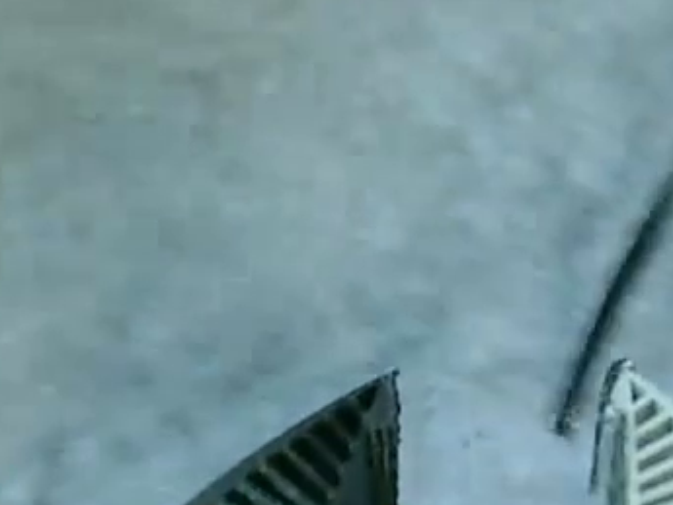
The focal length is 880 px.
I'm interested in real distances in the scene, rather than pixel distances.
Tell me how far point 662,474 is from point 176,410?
0.545ft

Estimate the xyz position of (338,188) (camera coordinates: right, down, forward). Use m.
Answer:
(0.001, -0.016, 0.227)

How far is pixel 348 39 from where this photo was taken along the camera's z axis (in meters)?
0.228

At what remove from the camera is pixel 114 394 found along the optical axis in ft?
0.829

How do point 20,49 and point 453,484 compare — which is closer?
point 453,484

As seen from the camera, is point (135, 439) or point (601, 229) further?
point (135, 439)

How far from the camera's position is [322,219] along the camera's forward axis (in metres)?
0.228

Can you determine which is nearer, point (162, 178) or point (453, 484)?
point (453, 484)

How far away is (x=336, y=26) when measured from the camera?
9.05 inches

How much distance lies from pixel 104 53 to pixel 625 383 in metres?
0.194

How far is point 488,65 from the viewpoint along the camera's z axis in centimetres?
21.0

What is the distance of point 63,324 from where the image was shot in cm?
26.2

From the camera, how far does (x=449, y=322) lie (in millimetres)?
211

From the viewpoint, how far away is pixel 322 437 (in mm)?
116

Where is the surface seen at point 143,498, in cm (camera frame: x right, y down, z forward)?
(-5.2, 6.7, 24.6)

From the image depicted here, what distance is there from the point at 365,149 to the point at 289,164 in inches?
0.86

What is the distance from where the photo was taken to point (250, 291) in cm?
23.6

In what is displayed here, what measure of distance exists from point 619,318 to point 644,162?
3.5 cm

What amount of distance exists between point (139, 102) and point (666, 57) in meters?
0.143

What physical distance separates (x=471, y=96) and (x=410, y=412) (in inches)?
3.08

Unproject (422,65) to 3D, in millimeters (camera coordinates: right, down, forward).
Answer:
(21, -46, 218)
